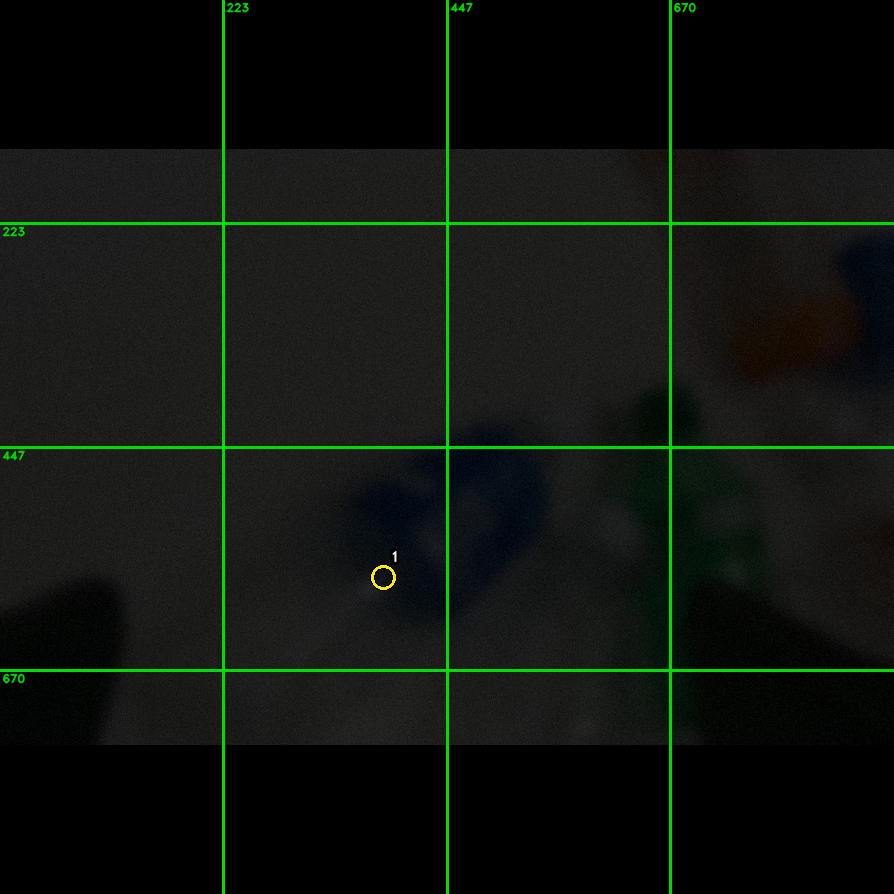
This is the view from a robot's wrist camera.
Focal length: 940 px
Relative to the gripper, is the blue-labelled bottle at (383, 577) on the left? Yes
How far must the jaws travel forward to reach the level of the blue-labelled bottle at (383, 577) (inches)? 5.1 in
